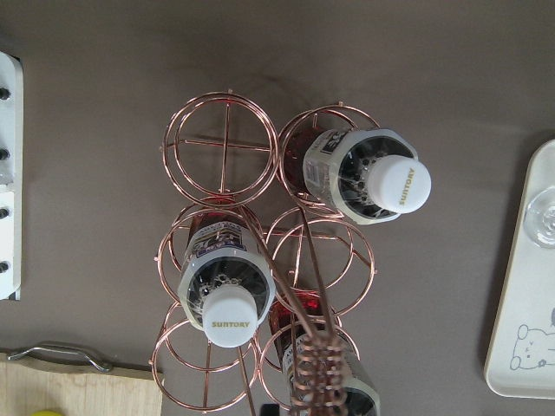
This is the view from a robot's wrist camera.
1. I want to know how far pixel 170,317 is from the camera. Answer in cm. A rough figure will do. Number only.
45
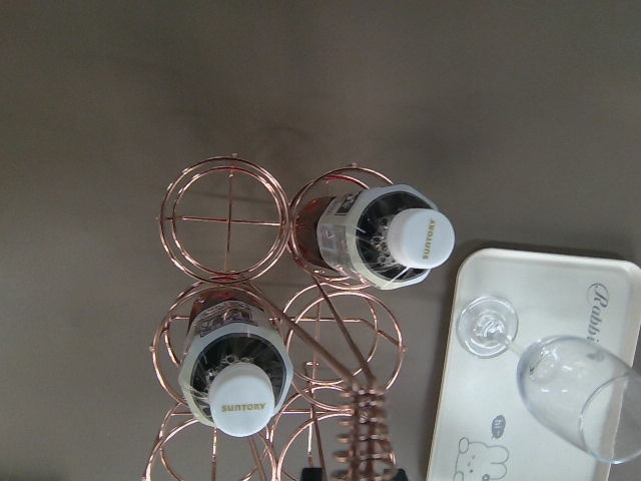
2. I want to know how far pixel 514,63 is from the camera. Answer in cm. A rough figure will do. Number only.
46
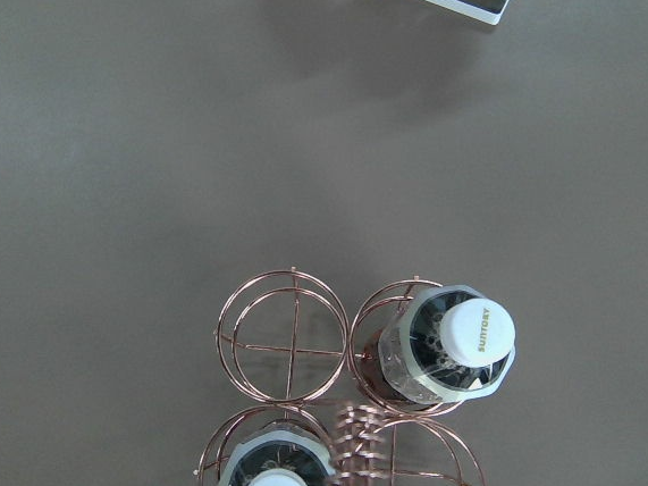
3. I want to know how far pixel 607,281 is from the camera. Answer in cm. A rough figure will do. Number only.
48
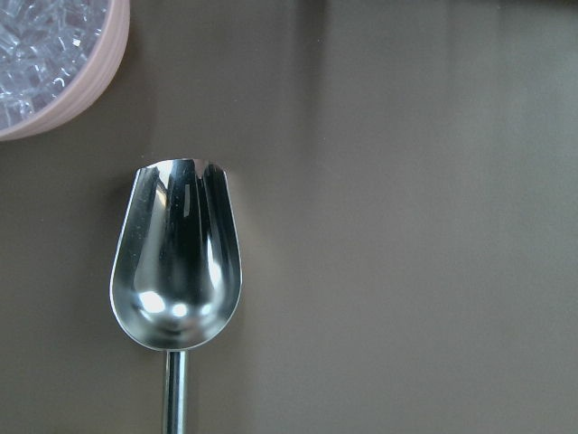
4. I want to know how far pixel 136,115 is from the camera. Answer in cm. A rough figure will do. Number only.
34
